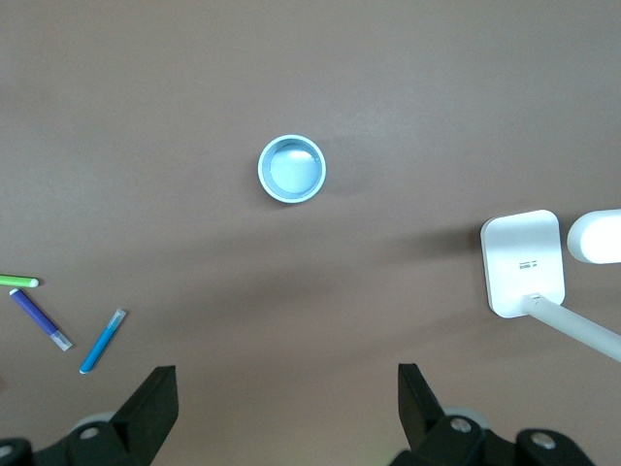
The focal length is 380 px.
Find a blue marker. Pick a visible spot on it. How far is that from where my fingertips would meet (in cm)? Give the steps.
Where the fingertips would meet: at (288, 371), depth ~ 16.4 cm
Blue marker: at (107, 335), depth ~ 62.8 cm
Ahead = object depth - fingertip depth = 62.8 - 16.4 = 46.4 cm
Right of the fingertips ~ -33.6 cm
Down from the fingertips ~ 11.0 cm
Distance = sqrt(ahead**2 + right**2 + down**2) = sqrt(46.4**2 + (-33.6)**2 + 11.0**2) = 58.3 cm
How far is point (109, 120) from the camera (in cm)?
58.6
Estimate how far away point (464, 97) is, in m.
0.57
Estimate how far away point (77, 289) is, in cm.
62.9
